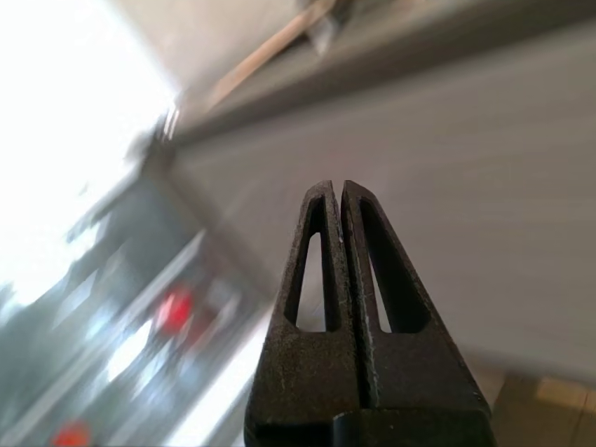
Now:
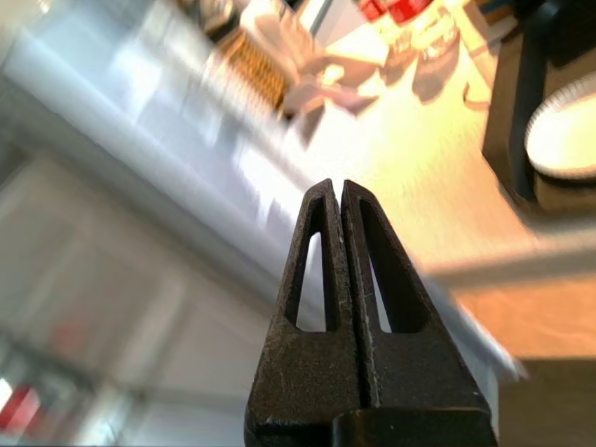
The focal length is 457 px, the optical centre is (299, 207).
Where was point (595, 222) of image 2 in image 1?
out of view
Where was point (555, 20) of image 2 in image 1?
out of view
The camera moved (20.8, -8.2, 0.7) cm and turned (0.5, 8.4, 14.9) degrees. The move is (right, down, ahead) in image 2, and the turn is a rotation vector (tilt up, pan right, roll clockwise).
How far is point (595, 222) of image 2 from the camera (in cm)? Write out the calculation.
Match in image 1: out of view, so can't triangulate
Estimated depth ~ 31.6 cm
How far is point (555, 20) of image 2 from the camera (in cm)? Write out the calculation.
Match in image 1: out of view, so can't triangulate
Estimated depth ~ 45.5 cm
